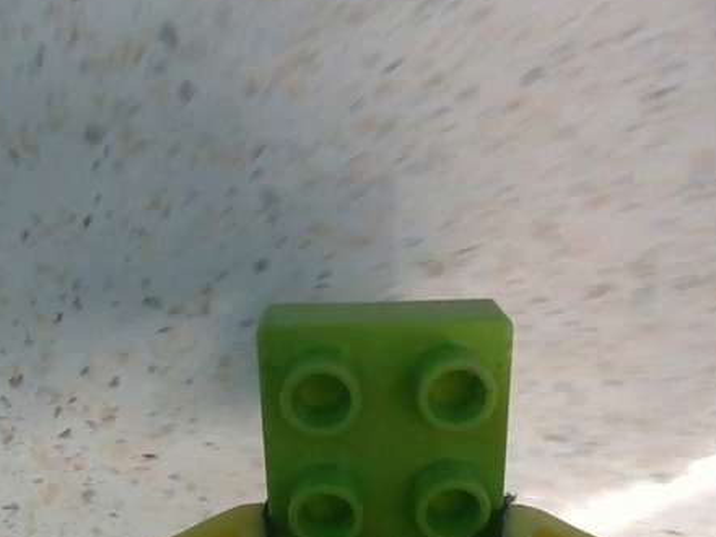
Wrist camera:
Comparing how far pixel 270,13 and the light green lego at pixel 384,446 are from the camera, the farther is pixel 270,13.
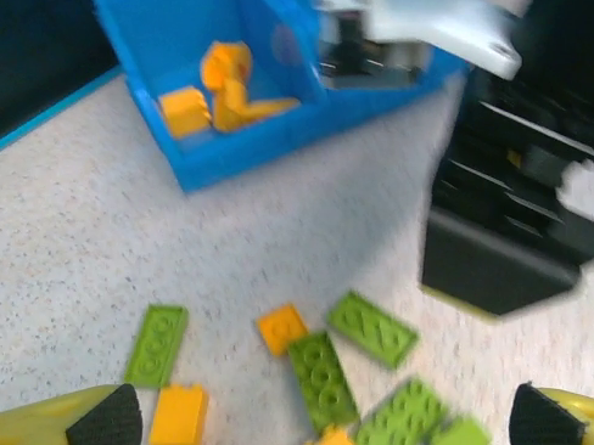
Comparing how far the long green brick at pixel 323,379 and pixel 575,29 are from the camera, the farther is the long green brick at pixel 323,379.
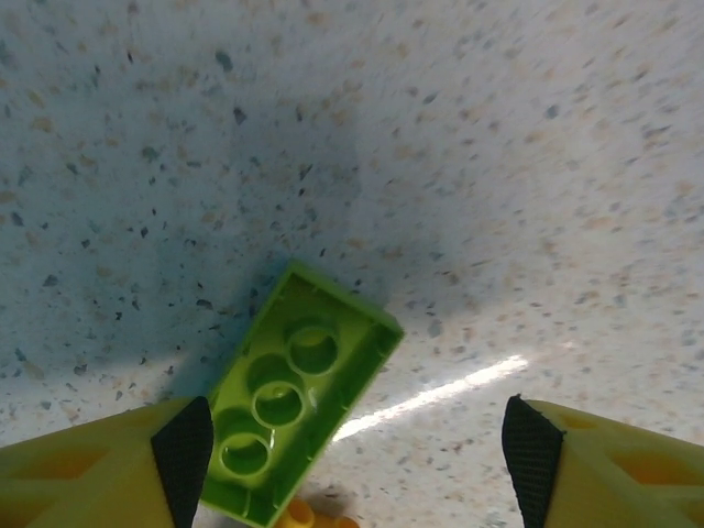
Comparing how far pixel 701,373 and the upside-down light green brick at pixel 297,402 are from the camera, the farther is pixel 701,373.
